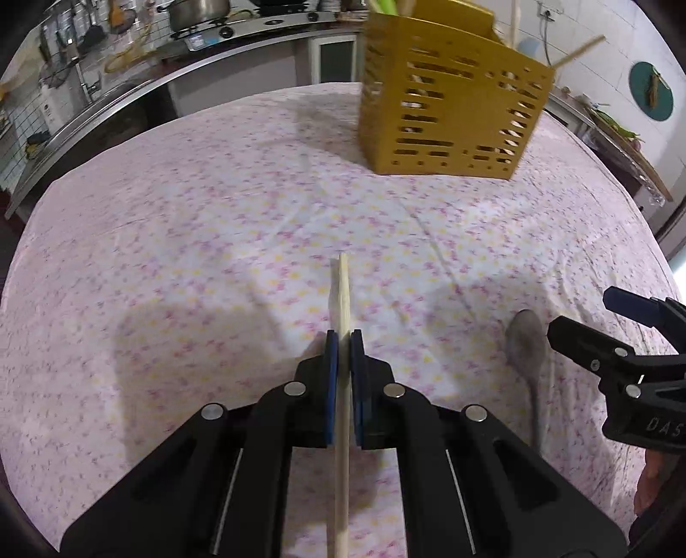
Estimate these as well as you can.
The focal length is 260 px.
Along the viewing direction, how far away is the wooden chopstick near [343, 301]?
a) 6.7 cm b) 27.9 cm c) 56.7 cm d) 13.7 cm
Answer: d
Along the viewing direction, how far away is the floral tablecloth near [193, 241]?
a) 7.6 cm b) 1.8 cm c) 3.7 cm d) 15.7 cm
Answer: d
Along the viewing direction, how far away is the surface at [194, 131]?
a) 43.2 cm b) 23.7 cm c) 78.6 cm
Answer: b
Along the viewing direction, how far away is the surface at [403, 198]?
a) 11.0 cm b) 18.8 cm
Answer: b
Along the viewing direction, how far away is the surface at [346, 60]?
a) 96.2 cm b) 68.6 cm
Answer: a
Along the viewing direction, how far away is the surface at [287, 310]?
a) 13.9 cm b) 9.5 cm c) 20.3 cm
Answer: a
